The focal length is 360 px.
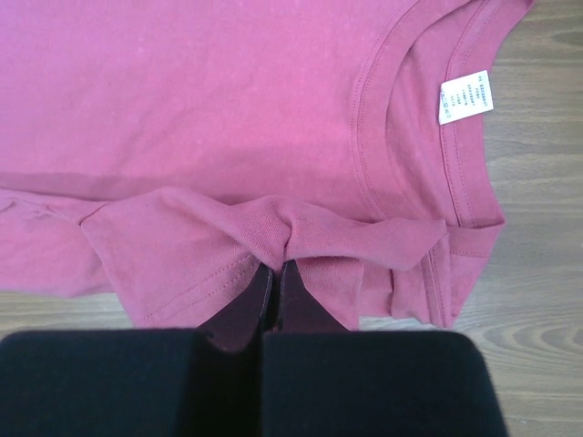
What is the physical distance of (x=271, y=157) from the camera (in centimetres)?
25.0

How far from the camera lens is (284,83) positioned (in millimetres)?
245

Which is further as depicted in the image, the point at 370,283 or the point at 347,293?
the point at 370,283

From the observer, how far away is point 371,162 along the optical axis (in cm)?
25.0

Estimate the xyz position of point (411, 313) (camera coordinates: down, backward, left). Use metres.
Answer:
(0.064, -0.246, -0.081)

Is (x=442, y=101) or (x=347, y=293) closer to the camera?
(x=347, y=293)

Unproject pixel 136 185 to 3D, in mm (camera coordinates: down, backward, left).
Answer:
(-25, -253, 112)

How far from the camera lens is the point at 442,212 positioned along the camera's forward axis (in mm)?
251

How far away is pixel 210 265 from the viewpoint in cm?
18.9

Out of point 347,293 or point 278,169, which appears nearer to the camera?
point 347,293

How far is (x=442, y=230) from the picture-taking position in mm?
236

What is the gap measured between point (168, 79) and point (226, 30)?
0.052 metres

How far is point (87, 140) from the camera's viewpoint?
25.0cm

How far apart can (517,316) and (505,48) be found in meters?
0.190

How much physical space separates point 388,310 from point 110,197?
0.213 meters

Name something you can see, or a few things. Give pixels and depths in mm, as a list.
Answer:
- gathered cloth [282, 232]: 170 mm

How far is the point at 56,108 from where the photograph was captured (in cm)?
24.9

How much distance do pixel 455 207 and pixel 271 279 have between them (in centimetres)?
18.2
